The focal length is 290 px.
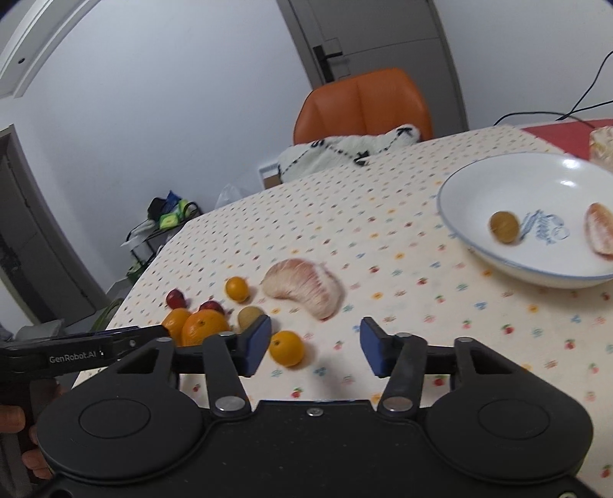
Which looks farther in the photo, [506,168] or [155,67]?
[155,67]

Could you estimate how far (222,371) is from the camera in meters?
0.070

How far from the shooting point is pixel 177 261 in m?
0.424

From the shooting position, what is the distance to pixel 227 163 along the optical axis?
5.729 feet

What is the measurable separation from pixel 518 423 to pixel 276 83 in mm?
1786

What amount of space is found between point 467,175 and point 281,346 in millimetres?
239

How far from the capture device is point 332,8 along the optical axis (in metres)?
1.184

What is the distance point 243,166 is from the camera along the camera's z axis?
175.8 cm

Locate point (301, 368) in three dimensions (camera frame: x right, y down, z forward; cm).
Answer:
(-0.9, 8.0, 18.8)

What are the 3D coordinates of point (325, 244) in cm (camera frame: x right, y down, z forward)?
(1.2, -1.0, 31.0)

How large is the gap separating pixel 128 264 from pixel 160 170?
1.013 metres

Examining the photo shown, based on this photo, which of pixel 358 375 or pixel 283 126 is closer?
pixel 358 375

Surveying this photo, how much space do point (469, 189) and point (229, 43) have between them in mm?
1729

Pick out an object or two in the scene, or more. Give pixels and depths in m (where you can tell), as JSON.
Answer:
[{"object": "white plate", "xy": [478, 179], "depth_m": 0.254}, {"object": "peeled segment", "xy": [599, 233]}, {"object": "kiwi", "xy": [504, 226], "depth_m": 0.190}, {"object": "small mandarin", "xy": [286, 348], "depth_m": 0.186}]

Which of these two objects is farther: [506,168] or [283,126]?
[283,126]

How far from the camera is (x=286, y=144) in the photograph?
1677mm

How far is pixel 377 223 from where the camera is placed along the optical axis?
0.309 m

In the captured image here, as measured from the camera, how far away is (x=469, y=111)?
1408 millimetres
